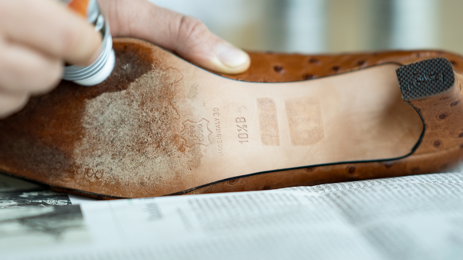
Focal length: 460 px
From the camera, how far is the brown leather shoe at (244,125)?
It's about 9.3 inches away.
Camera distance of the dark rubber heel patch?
Roughly 8.3 inches from the viewpoint.
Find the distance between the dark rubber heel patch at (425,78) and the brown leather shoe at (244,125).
They're about 3.5 inches apart.
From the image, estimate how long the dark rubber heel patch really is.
It's about 1.0 inches long.
